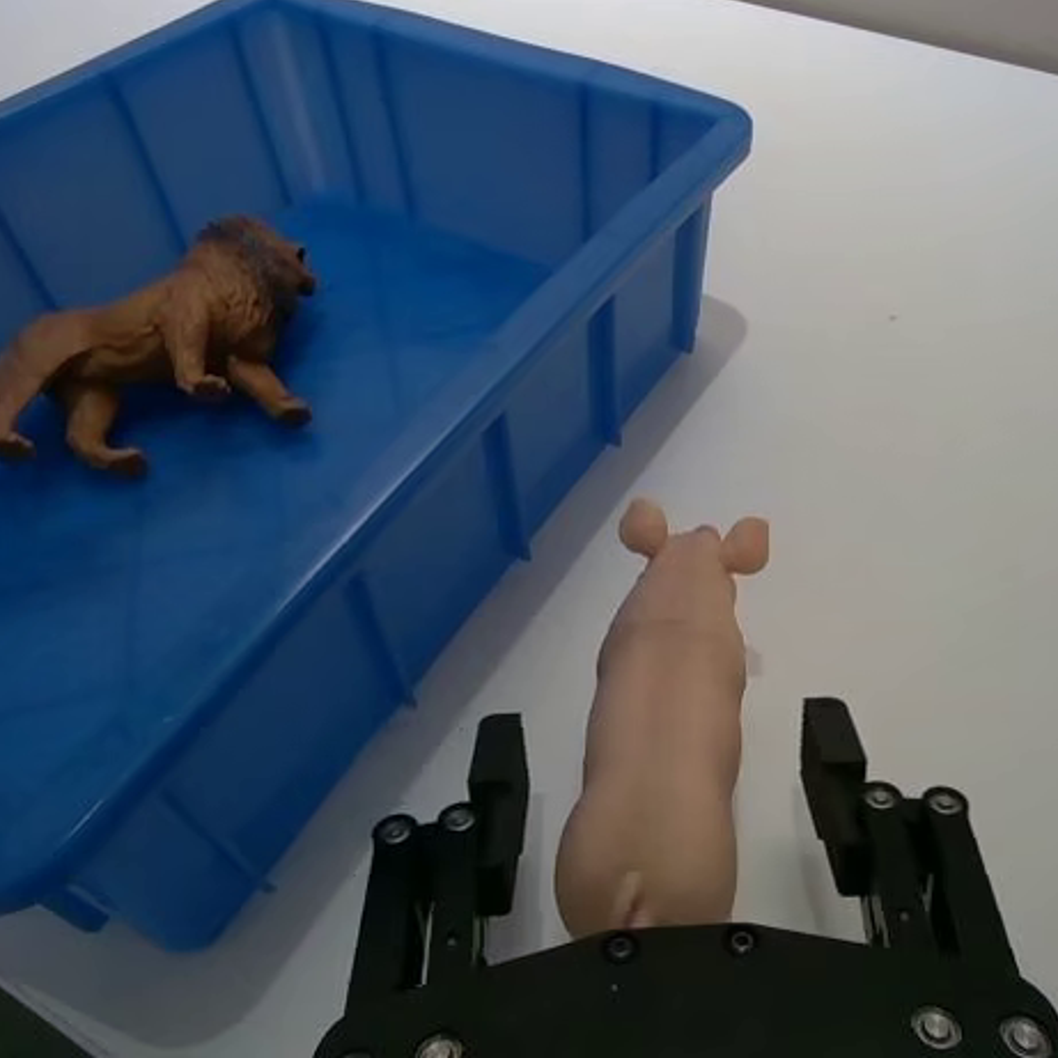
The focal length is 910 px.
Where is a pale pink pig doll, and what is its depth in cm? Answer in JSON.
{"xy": [666, 712], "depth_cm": 15.3}
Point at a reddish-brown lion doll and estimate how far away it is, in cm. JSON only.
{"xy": [136, 361], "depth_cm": 24.6}
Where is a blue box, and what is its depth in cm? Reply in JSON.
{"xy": [595, 97], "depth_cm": 26.1}
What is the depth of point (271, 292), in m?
0.26
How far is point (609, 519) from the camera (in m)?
0.25
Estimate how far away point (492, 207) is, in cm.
30.7
